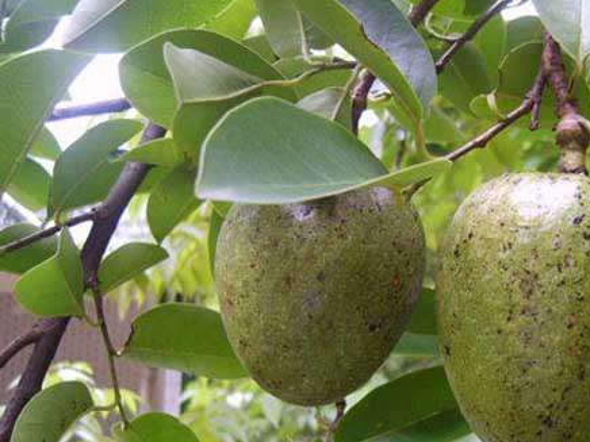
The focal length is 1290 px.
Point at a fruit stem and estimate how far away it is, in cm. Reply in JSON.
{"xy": [564, 112], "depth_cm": 49.5}
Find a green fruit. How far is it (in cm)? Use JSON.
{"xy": [546, 311], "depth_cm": 43.1}
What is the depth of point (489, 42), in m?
0.707
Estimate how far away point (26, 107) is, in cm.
51.5
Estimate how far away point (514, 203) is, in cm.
44.6
